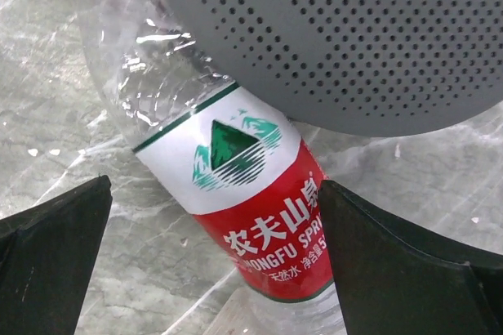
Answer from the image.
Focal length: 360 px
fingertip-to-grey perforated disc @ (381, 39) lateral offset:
7 cm right.
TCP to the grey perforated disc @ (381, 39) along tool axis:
4 cm.
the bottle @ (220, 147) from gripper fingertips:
2 cm.
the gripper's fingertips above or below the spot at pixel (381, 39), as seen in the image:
Below.
